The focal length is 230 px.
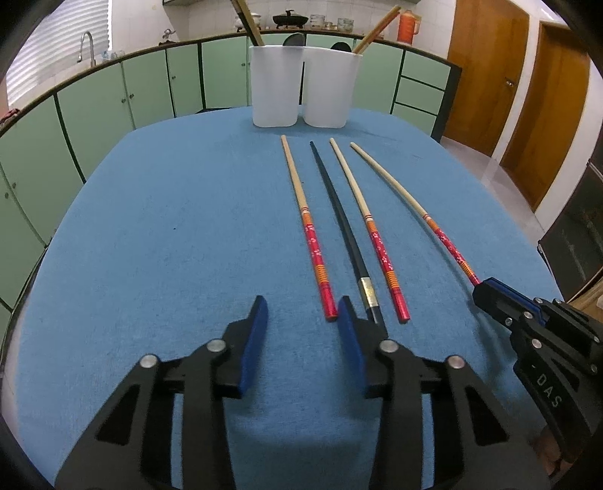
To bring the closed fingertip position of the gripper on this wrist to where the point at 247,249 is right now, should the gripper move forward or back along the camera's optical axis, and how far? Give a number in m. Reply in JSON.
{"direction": "forward", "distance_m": 0.024}

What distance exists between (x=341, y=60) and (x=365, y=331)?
312 mm

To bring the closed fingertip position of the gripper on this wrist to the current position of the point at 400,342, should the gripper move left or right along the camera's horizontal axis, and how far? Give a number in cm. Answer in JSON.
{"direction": "right", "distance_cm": 5.7}

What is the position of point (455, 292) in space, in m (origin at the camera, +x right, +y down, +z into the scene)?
(0.112, 0.033, 0.141)

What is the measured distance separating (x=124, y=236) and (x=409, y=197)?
26.1 centimetres

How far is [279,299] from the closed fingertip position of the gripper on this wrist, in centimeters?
1.4

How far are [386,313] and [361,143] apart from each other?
23.8 centimetres

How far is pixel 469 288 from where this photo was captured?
14.3 centimetres

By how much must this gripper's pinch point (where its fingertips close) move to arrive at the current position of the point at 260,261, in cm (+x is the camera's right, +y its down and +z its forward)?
(-2.7, -2.5, 1.9)

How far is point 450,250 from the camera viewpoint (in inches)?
6.19

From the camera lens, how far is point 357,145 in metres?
0.279

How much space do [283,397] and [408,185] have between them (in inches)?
8.92

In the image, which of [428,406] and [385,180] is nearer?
[428,406]

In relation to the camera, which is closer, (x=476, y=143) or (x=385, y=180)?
(x=385, y=180)

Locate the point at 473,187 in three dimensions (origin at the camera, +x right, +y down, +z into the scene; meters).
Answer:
(0.237, -0.082, 0.250)

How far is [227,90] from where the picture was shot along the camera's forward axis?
1.645 metres

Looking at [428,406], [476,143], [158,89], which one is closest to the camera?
[428,406]

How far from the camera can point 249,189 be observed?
199 mm

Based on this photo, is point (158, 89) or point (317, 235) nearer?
point (317, 235)

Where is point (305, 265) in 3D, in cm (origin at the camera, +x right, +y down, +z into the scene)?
(0.1, 1.2, 14.9)

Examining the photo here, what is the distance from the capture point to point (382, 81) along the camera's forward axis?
134.3cm

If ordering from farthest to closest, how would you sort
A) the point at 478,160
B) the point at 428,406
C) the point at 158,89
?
1. the point at 478,160
2. the point at 158,89
3. the point at 428,406

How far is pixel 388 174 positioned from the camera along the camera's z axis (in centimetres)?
22.4

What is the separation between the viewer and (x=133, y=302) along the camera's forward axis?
0.120m

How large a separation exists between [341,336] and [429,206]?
0.164m

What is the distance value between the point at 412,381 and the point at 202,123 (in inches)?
15.98

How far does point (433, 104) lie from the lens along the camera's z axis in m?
1.345
